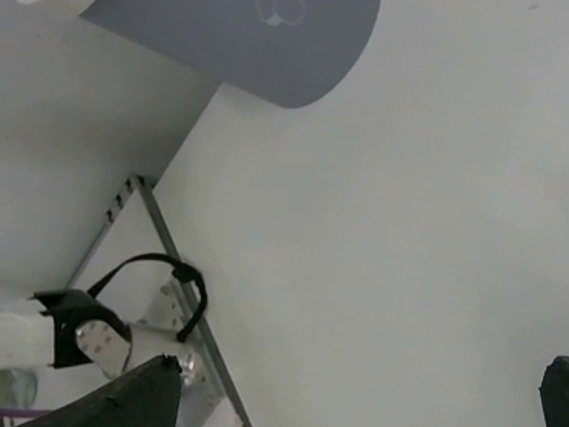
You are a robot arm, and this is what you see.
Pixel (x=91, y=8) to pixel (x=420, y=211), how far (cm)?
31.0 centimetres

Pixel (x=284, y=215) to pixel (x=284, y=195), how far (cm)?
2.4 centimetres

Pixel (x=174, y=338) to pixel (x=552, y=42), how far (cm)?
49.6 centimetres

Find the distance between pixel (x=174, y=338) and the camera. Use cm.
70.2 centimetres

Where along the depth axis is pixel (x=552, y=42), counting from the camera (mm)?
470 millimetres

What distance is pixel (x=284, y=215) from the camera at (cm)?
66.0 centimetres

